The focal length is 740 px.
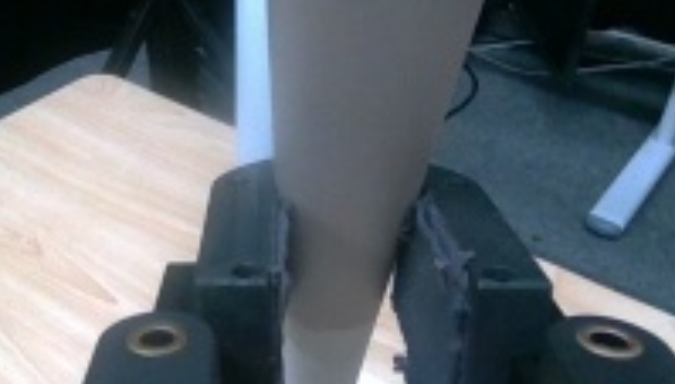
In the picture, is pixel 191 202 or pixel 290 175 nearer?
pixel 290 175

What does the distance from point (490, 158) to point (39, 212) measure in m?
1.258

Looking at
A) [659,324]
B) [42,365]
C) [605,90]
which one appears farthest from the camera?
[605,90]

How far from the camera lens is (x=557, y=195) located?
1545 millimetres

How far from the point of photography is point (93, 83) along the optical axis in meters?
0.659

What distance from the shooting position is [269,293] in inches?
2.92

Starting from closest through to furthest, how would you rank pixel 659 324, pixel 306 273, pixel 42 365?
1. pixel 306 273
2. pixel 42 365
3. pixel 659 324

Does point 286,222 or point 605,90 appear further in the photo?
point 605,90

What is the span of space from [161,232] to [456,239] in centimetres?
43.9

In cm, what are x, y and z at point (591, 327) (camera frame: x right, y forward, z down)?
(2.5, 7.5, 1.3)

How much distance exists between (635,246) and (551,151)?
0.323m

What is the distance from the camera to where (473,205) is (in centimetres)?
9.1

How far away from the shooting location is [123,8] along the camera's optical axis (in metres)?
1.580

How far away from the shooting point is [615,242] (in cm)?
143.0

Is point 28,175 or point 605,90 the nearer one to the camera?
point 28,175

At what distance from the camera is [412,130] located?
8.2cm

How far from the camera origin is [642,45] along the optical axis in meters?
2.000

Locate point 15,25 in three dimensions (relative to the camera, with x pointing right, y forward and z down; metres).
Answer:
(-0.627, 1.379, -0.324)

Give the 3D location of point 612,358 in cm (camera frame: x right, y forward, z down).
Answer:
(2.5, 7.0, 1.5)

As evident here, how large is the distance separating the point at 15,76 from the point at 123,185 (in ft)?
3.399

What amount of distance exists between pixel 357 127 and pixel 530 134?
1.701 meters

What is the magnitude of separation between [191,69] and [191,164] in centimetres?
117.4

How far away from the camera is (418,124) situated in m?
0.082
